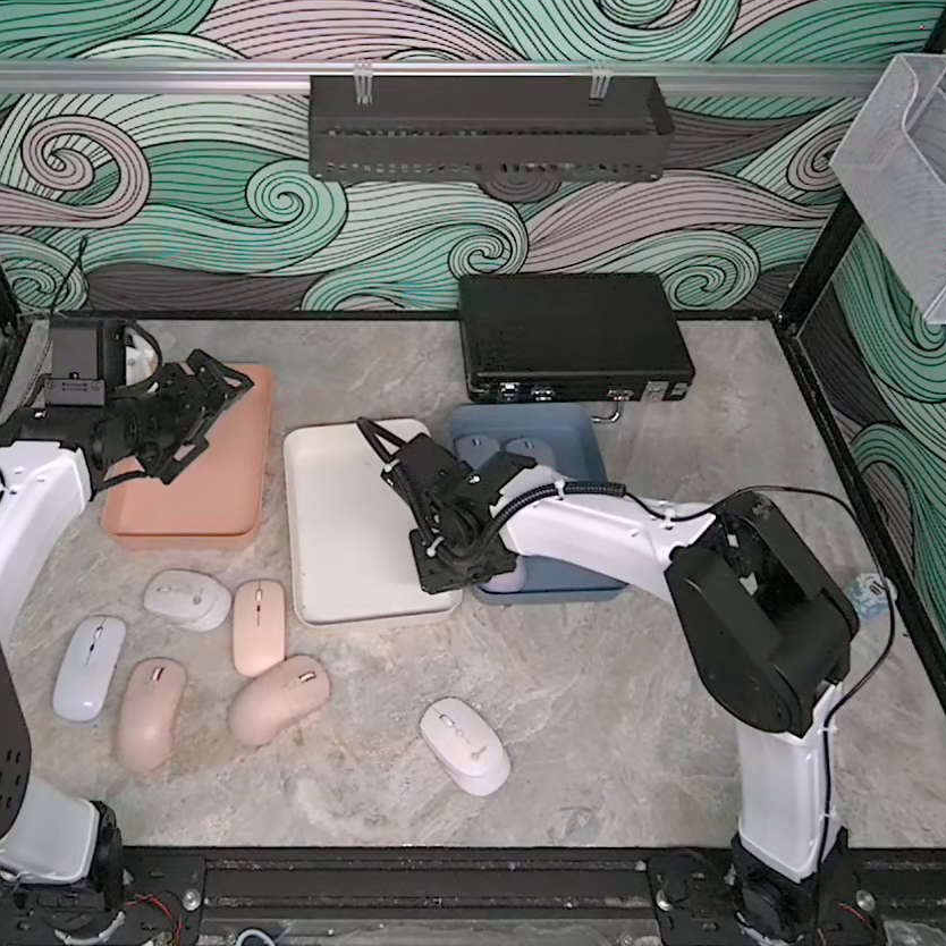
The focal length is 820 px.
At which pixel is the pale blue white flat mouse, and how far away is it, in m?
(85, 683), 0.873 m
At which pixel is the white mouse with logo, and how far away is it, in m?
(476, 758), 0.808 m
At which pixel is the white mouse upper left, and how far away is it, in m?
(199, 600), 0.915 m
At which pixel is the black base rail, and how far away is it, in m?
(655, 901), 0.749 m
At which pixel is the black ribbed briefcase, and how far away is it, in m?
(518, 347), 1.115 m
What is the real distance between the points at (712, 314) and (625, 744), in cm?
68.0
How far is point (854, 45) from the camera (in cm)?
96.6
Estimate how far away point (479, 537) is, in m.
0.692
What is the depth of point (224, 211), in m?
1.158
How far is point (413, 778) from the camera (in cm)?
82.2
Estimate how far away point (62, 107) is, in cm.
102.8
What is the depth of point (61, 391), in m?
0.678
